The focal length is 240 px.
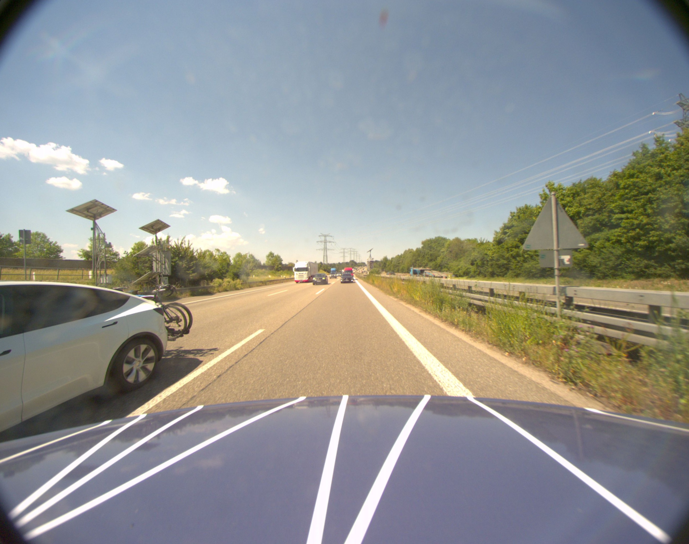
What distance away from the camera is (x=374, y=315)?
9296 mm

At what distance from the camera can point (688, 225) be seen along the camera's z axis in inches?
825

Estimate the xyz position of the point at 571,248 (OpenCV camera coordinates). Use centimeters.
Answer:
(418, -49, 448)

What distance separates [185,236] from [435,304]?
91.2 feet

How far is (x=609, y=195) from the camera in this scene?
26278mm

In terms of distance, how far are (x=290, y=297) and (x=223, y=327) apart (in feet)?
30.9

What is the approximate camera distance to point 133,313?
3.75 meters

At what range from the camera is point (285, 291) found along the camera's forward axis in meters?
22.8

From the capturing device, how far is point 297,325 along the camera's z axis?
7.97 meters

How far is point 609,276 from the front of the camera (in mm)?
25158

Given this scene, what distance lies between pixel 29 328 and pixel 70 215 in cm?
1800

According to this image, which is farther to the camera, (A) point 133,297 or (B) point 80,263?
(B) point 80,263

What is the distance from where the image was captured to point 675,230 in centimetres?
2021

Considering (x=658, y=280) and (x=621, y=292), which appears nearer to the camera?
(x=621, y=292)

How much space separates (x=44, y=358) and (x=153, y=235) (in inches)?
924

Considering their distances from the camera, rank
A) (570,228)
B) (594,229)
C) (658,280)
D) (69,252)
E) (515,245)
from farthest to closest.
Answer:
(69,252) > (515,245) > (594,229) > (658,280) > (570,228)

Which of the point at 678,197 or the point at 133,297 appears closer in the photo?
the point at 133,297

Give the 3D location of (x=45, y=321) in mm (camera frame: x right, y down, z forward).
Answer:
(-3232, 497, 2603)

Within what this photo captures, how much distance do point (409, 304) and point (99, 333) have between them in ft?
34.4

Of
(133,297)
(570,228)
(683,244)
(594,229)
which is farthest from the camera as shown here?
(594,229)

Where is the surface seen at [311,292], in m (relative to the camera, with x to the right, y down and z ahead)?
(-3.05, 1.56, 21.55)

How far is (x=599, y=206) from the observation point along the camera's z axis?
2709 centimetres

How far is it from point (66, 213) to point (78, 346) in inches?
692
